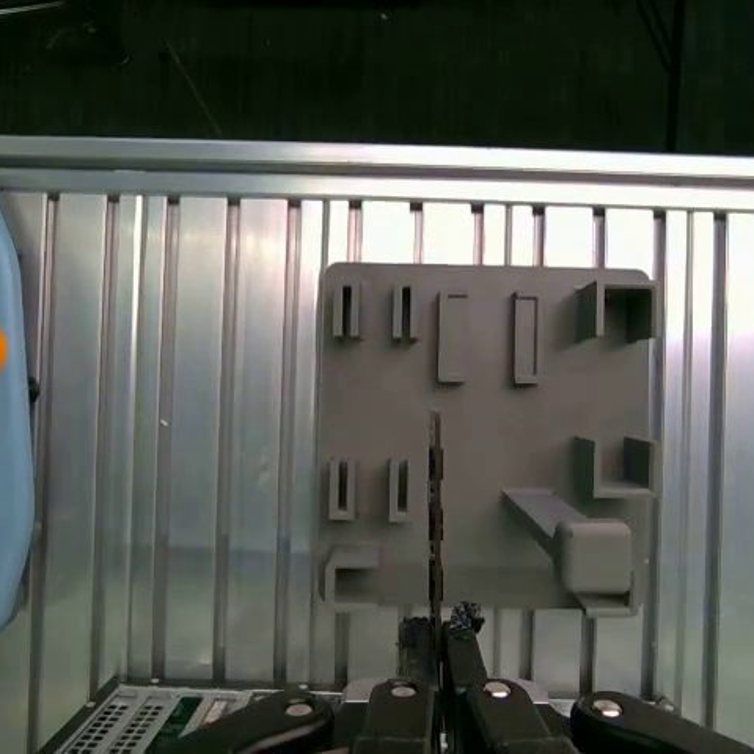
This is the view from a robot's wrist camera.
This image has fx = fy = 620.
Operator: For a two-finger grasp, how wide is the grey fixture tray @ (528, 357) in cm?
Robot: 20.2 centimetres
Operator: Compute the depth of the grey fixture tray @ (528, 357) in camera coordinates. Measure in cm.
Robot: 38.7 centimetres
